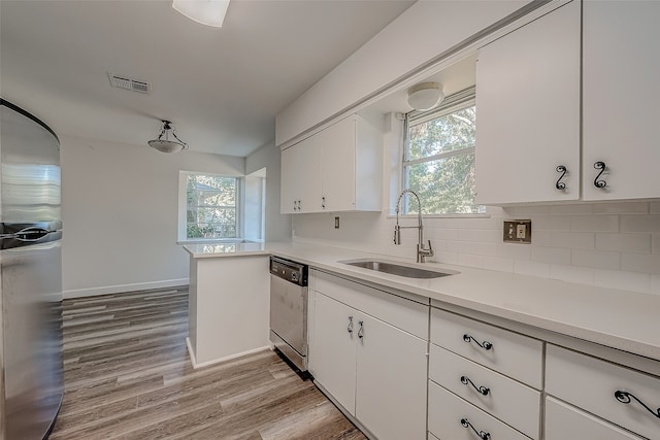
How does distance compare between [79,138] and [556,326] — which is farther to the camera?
[79,138]

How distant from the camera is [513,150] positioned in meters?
1.20

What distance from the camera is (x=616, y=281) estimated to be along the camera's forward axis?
1.12m

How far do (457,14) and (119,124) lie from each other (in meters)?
3.96

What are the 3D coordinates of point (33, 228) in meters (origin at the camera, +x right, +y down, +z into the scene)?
(-1.34, 0.04, 1.24)

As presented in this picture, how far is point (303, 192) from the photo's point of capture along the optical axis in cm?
286

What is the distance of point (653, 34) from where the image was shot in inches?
33.9

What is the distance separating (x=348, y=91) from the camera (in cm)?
212

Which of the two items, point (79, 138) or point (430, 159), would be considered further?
point (79, 138)

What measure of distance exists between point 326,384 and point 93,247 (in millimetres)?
4368

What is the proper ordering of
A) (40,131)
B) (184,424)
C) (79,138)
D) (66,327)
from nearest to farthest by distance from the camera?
(40,131)
(184,424)
(66,327)
(79,138)

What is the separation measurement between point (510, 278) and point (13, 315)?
2.18 m

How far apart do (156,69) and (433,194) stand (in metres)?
2.41

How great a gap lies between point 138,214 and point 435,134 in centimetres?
465

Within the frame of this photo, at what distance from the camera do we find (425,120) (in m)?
2.10

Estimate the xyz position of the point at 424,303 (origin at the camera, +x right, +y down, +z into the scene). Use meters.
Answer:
(0.41, 0.36, 1.19)

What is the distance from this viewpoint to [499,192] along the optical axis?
1246mm

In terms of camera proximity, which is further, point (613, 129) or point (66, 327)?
point (66, 327)

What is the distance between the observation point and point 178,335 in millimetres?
2840

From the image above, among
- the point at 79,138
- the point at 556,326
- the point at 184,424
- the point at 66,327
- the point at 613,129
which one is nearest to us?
the point at 556,326

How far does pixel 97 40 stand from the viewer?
6.18 feet

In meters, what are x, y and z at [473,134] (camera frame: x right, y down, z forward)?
(0.93, -0.55, 1.78)

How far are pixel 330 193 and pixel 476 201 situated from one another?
4.32ft
